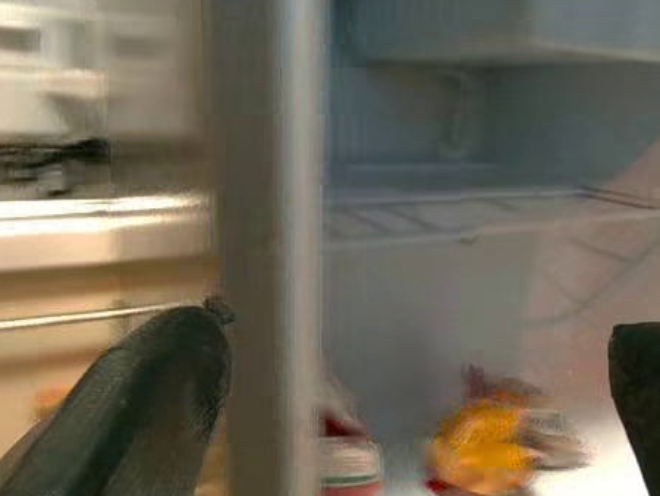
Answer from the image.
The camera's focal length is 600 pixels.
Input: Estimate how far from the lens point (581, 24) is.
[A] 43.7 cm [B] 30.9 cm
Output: [B]
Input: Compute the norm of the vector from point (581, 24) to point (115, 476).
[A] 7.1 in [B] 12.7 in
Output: [B]
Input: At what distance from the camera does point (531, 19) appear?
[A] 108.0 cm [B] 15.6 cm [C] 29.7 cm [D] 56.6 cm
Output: [C]
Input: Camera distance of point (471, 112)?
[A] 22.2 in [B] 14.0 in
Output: [A]
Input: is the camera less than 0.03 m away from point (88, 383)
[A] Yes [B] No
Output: [B]
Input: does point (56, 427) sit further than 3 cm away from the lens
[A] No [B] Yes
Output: [B]
